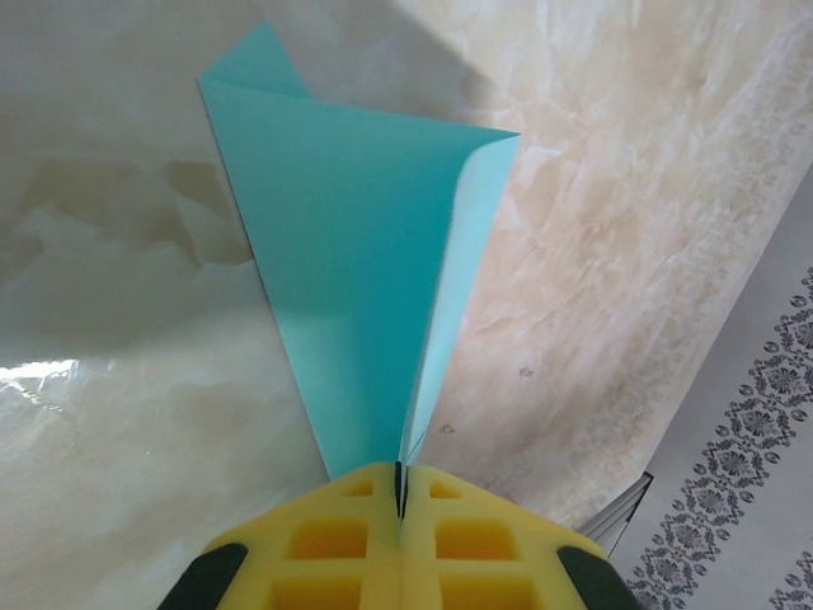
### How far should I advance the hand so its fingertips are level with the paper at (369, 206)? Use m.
Approx. 0.05m.

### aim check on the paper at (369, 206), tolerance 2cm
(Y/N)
N.

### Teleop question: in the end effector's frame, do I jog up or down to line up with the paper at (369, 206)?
Up.

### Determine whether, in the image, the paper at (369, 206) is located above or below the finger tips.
Above.

